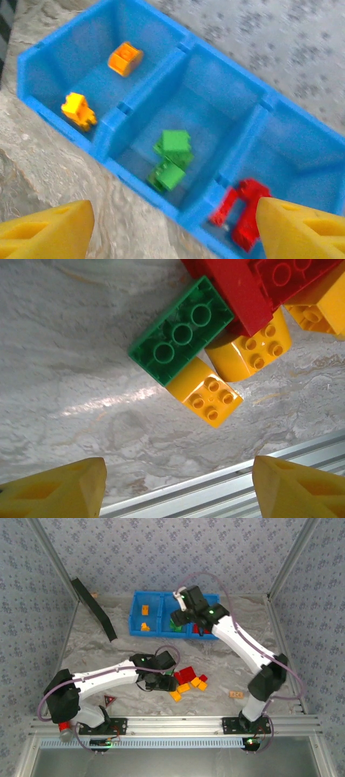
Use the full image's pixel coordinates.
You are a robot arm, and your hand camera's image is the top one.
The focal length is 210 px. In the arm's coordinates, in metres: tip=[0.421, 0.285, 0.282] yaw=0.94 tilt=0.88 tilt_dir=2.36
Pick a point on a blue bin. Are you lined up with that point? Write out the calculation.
Blue bin: at (116, 116)
Where the gripper would land, going straight down: (146, 221)
Gap right in the image ~ -0.048 m
Gap up in the image ~ 0.120 m
Image right, in the arm's axes = (cos(yaw), sin(yaw)) = (cos(0.94), sin(0.94)) = (0.590, 0.808)
Image up, in the arm's axes = (-sin(yaw), cos(yaw)) = (-0.808, 0.590)
Move = gap right * image right + gap up * image up = -0.048 * (0.590, 0.808) + 0.120 * (-0.808, 0.590) = (-0.125, 0.032) m
Goal = tip + move = (0.421, 0.285) + (-0.125, 0.032) = (0.296, 0.317) m
Distance to move = sqrt((-0.125)**2 + 0.032**2) = 0.129 m
Lined up (within 0.02 m)? 0.129 >= 0.02, so no
